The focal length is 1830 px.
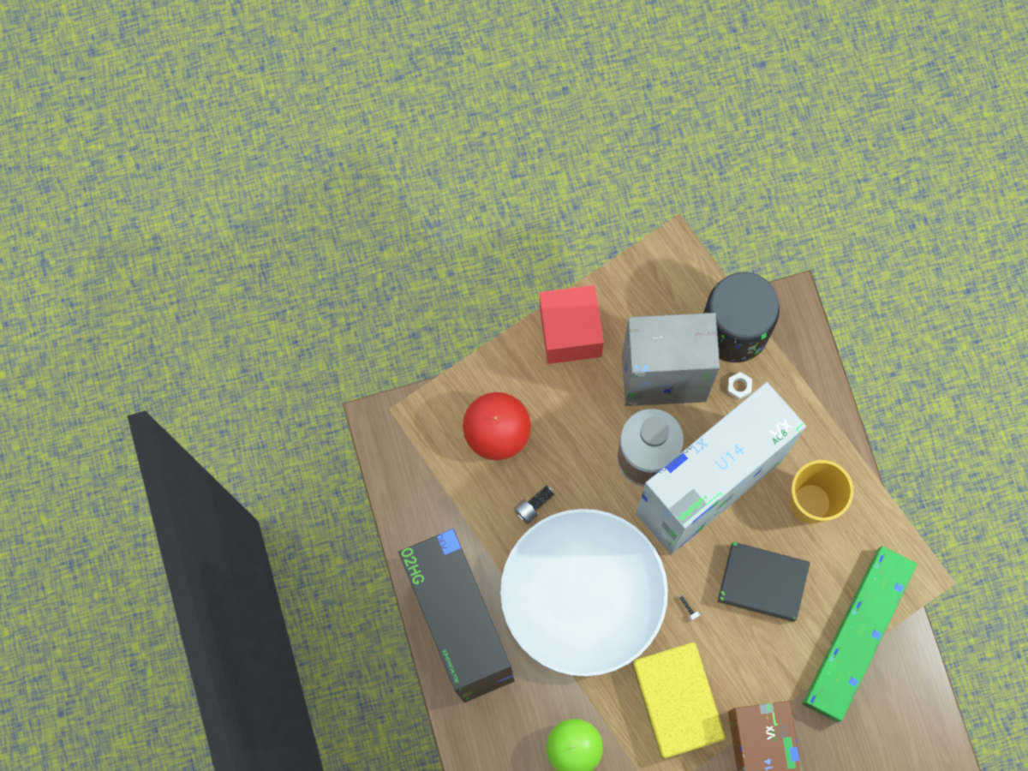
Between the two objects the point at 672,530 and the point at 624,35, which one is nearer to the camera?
the point at 672,530

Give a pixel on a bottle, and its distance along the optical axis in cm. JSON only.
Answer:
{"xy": [648, 445], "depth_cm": 192.1}

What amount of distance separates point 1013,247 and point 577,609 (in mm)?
1095

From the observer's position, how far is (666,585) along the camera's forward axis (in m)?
1.997

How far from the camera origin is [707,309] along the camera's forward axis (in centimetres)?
200.7

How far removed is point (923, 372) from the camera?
2.711 metres

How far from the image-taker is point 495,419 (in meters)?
1.999

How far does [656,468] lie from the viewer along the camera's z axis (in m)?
1.952

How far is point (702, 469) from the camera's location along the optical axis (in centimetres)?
185.4

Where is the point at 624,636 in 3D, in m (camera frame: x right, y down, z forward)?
(0.121, 0.276, 2.011)

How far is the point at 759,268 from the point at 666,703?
0.957 metres

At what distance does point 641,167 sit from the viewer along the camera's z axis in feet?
9.150

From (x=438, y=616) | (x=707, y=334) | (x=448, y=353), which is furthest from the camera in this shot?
(x=448, y=353)

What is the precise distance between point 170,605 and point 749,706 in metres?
1.040

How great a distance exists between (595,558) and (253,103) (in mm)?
1119

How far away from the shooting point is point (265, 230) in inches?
109.31

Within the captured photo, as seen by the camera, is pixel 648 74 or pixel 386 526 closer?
pixel 386 526

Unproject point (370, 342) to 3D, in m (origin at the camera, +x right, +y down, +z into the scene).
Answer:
(-0.215, -0.065, 2.735)
